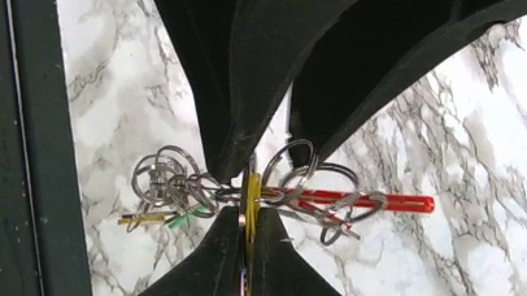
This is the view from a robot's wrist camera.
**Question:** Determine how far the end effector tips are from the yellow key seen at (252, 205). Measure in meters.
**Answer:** That's about 0.016 m.

